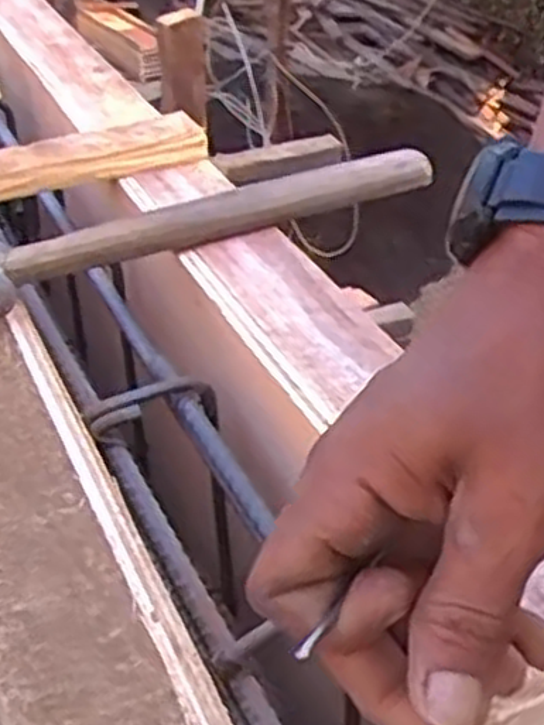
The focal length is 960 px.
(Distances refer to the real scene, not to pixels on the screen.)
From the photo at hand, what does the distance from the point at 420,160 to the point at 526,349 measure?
400 millimetres

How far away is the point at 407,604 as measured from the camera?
25.8cm

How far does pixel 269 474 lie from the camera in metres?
0.586

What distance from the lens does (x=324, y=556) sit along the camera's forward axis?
259mm

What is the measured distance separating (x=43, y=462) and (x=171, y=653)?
0.395ft

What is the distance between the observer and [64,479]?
416mm

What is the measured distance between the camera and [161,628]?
0.351 metres

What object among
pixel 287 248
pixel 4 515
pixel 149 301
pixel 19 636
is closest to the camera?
pixel 19 636

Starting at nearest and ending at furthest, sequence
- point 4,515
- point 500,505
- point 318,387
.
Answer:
point 500,505 < point 4,515 < point 318,387

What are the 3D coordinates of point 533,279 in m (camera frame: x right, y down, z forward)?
(0.069, -0.022, 0.255)

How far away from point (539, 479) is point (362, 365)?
23.4 centimetres

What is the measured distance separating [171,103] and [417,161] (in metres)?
0.968

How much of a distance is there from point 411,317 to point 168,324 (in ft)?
2.040

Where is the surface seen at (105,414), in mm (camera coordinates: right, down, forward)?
(-86, 27, 495)

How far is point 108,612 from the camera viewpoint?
35.8 cm

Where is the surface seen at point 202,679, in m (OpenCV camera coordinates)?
(-0.024, 0.108, 0.333)

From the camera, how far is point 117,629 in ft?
1.154

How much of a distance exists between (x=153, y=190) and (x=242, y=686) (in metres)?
0.365

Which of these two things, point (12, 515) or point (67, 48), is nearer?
point (12, 515)

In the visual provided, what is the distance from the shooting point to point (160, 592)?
1.197 ft

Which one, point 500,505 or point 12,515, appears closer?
point 500,505

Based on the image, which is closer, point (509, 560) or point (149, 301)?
point (509, 560)

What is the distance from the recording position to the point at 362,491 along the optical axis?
9.97 inches
